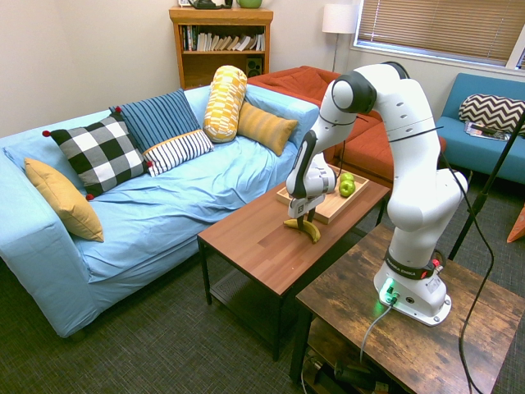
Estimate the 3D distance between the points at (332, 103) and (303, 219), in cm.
52.5
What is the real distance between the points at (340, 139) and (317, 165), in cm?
17.3
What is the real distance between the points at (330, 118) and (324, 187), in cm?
25.7
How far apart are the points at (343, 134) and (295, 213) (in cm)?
38.3
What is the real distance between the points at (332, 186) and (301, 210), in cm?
18.5
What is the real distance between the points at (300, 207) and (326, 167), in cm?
19.9
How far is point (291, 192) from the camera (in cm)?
113.1
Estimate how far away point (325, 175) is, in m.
1.13
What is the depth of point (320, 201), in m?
1.35
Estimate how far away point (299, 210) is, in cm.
126.1
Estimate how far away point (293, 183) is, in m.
1.11
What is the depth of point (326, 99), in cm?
96.1
